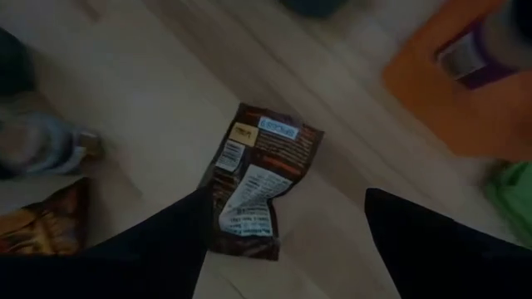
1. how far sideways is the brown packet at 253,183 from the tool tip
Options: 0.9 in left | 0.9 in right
0.9 in left
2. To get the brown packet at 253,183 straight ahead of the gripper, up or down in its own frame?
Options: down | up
down
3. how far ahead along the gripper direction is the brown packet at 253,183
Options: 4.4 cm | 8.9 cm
8.9 cm
